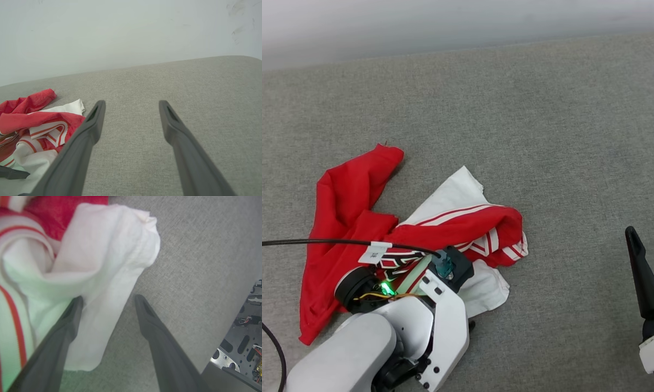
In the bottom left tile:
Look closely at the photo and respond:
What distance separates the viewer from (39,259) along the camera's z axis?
6.9 centimetres

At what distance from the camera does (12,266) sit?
61mm

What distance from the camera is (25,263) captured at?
6.2 cm

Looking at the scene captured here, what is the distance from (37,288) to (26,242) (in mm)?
25

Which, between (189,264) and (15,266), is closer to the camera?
(15,266)

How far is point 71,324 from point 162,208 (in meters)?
0.107

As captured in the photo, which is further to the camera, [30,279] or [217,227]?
[217,227]

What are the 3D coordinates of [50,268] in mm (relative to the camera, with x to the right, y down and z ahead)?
(-50, -16, 77)

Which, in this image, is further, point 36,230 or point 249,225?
point 249,225

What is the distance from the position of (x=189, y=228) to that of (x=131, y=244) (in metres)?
0.057

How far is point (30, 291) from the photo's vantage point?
72 mm

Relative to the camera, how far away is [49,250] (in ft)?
0.244

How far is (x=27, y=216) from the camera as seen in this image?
0.224 ft

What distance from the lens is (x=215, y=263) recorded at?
4.75 inches

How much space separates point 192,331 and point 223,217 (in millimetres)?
101

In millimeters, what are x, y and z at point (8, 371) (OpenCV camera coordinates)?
(-80, 51, 77)

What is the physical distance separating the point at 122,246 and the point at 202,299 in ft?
0.274

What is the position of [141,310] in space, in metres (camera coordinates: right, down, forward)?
(0.006, 0.010, 0.090)

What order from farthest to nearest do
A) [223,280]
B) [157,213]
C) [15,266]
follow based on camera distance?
[223,280], [157,213], [15,266]

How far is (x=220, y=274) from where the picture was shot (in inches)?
4.87

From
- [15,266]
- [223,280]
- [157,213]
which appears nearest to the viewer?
[15,266]

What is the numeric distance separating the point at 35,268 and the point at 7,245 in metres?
0.019

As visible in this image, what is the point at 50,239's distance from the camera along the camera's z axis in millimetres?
77
